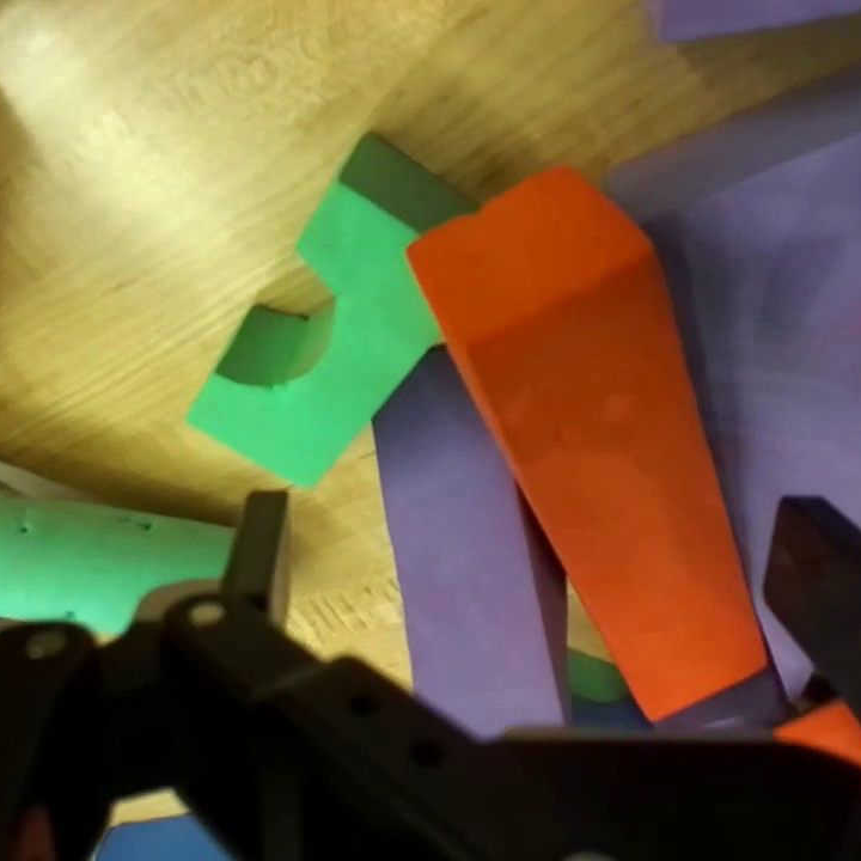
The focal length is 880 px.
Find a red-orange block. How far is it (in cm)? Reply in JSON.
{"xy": [538, 273], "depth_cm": 14.7}
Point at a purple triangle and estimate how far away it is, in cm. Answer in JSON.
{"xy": [819, 211], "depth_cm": 15.7}
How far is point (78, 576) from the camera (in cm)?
24.9
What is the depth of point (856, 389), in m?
0.175
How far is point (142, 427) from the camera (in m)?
0.266
